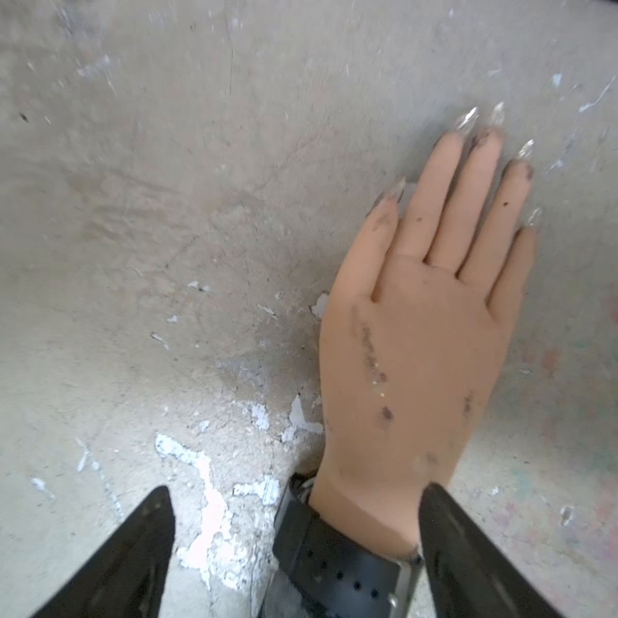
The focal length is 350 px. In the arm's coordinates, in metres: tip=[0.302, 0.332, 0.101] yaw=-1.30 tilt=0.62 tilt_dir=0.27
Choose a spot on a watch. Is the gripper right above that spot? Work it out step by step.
Watch: at (360, 584)
Spot straight below the gripper: (296, 439)
Gap right in the image ≈ 0.024 m
Gap up in the image ≈ -0.038 m
Image right, in the arm's axes = (cos(yaw), sin(yaw)) = (cos(-1.30), sin(-1.30)) = (0.267, -0.964)
Image up, in the arm's axes = (-sin(yaw), cos(yaw)) = (0.964, 0.267)
Move = gap right × image right + gap up × image up = 0.024 × (0.267, -0.964) + (-0.038) × (0.964, 0.267) = (-0.030, -0.033) m
New position = tip + move = (0.302, 0.332) + (-0.030, -0.033) = (0.272, 0.299) m
Length of the move = √((-0.030)² + (-0.033)²) = 0.045 m
Lined up (within 0.02 m)? 0.045 ≥ 0.02, so no
